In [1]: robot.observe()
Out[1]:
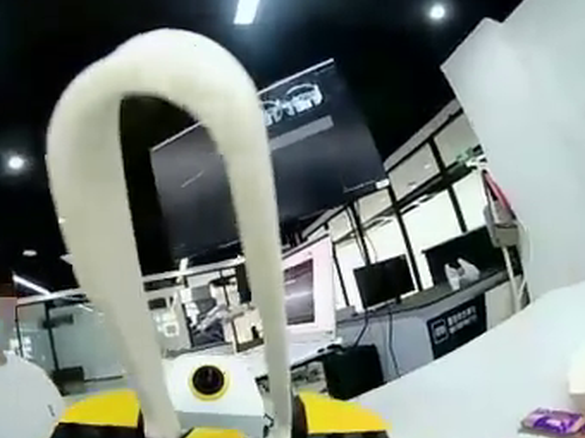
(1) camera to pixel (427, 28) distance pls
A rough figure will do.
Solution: 2.7 metres.
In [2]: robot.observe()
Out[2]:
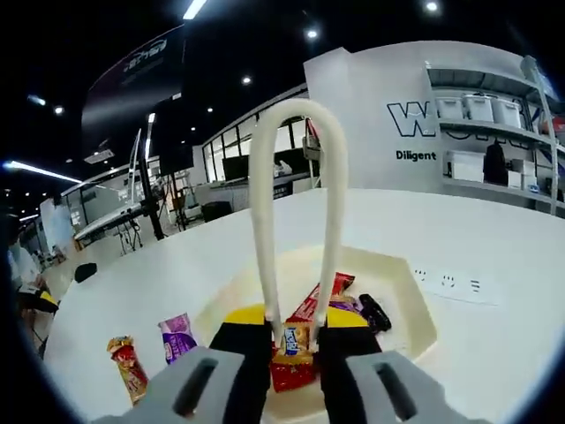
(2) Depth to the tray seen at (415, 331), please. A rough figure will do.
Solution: 0.1 metres.
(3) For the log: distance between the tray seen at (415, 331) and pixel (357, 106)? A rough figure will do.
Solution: 2.6 metres.
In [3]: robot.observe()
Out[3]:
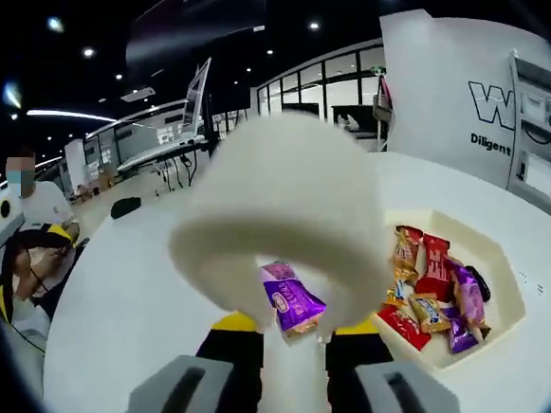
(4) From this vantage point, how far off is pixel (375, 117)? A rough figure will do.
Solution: 2.0 metres.
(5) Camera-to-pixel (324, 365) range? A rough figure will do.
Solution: 0.1 metres.
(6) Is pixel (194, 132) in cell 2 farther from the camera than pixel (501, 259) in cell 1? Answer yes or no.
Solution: Yes.
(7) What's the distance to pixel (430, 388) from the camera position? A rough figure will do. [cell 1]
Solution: 0.6 metres.
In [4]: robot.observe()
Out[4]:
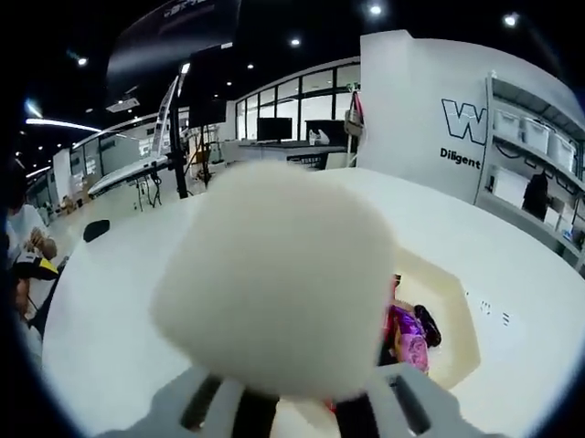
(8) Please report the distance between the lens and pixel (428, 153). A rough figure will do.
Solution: 1.8 metres.
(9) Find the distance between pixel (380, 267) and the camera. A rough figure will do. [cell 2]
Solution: 0.2 metres.
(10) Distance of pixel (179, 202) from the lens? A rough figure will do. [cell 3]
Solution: 0.4 metres.
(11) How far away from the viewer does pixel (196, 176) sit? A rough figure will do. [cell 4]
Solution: 3.6 metres.
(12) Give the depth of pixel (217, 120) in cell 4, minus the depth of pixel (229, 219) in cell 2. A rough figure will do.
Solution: 1.3 metres.
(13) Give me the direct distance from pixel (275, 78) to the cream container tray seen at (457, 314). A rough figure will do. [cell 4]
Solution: 5.2 metres.
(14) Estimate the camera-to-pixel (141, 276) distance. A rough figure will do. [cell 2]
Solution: 0.3 metres.
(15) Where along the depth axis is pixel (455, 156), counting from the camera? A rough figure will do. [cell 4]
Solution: 1.6 metres.
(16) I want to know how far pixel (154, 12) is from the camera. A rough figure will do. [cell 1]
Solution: 1.9 metres.
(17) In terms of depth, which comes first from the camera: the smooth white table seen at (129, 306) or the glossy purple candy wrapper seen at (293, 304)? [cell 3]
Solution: The glossy purple candy wrapper.
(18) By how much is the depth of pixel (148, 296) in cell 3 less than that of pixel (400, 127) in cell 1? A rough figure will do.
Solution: 4.1 metres.
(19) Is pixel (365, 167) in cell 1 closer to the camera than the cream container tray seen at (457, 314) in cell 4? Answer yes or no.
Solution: No.
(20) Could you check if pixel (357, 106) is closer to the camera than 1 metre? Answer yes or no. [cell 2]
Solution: No.
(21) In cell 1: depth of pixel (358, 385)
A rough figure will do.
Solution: 2.5 metres.
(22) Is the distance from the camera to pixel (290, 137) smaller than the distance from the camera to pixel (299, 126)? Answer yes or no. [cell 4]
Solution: Yes.
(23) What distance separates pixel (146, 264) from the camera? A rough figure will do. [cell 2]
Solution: 0.3 metres.
